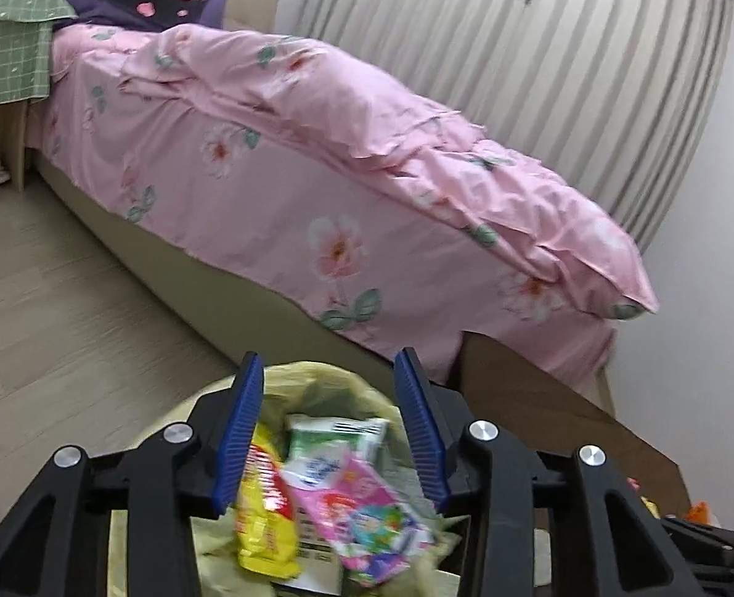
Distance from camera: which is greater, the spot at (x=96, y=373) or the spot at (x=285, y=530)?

spot at (x=96, y=373)

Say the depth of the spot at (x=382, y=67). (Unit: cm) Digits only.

210.5

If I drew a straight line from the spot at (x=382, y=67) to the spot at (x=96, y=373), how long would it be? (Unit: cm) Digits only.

229.9

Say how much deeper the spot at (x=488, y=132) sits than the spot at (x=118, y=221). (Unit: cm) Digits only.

119.0

